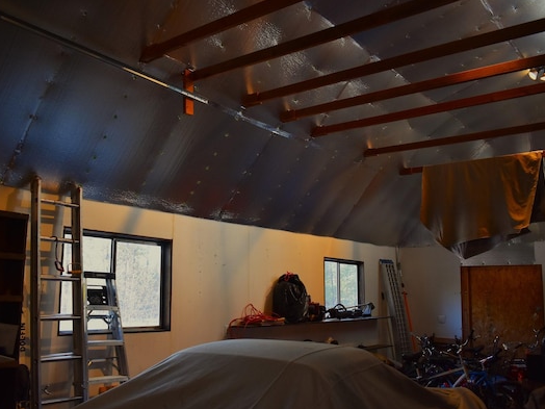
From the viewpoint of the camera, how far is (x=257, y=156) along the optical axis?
576cm

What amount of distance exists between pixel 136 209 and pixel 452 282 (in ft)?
19.5

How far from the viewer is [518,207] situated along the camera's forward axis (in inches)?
216

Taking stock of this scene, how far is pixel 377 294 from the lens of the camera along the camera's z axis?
29.1 ft

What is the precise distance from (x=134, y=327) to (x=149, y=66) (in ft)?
8.02

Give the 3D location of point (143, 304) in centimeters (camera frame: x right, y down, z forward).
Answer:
(-125, 97, 529)

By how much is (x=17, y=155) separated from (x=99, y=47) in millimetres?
1023

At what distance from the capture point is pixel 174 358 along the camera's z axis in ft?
8.57

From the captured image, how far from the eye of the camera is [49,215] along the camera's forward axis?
174 inches

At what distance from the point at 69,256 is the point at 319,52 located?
2.87 meters

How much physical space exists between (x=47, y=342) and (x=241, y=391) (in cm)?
269

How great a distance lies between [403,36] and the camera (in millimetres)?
4822

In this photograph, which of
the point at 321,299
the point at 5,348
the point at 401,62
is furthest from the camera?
the point at 321,299

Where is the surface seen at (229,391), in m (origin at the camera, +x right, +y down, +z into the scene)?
(-0.18, 0.76, 2.23)

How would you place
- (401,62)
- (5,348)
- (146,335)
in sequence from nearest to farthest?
(5,348) → (401,62) → (146,335)

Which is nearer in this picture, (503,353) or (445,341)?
(503,353)

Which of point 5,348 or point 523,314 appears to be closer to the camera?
point 5,348

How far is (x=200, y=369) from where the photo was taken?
242 centimetres

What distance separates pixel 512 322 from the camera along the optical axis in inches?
335

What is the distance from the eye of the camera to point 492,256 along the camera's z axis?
28.7ft

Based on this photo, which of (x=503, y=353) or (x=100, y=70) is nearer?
(x=100, y=70)

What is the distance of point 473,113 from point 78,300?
5.22 metres

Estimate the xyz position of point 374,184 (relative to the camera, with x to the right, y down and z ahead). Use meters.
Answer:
(1.42, -0.27, 7.59)
